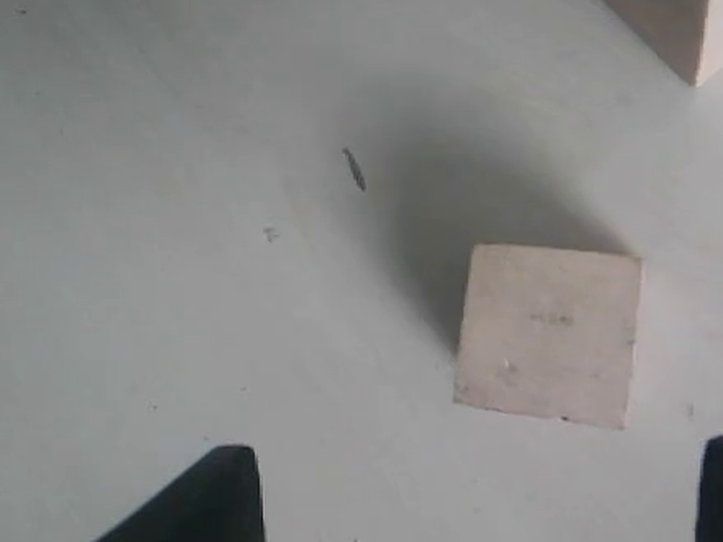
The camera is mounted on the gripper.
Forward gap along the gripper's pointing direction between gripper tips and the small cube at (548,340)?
Roughly 6.3 centimeters ahead of the tips.
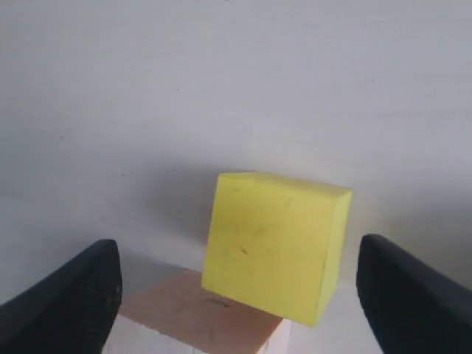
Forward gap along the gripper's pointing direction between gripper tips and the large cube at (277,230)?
Roughly 4.7 centimeters ahead of the tips.
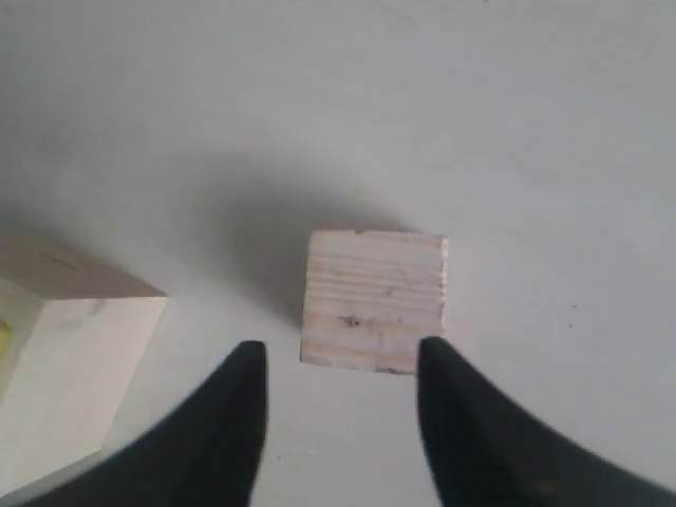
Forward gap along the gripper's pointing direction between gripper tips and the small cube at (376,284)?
Roughly 6.3 centimeters ahead of the tips.
